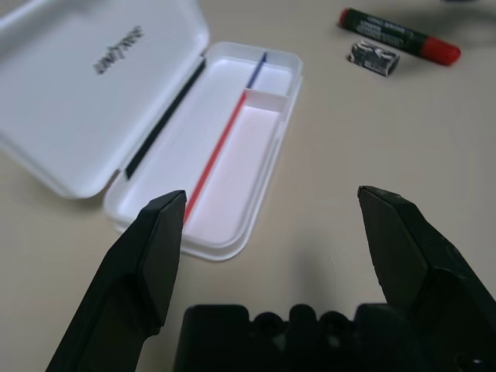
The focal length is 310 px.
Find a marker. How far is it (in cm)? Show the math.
Location: (422, 46)
Edge pixels: (340, 16), (457, 58)
Apparent size = √((457 − 340)² + (58 − 16)²) = 124 px
Real size ≈ 12.7 cm
Depth = focal length × real size ÷ apparent size = 310 × 12.7 ÷ 124 = 31.8 cm
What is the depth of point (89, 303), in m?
0.07
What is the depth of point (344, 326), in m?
0.06
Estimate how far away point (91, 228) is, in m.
0.18
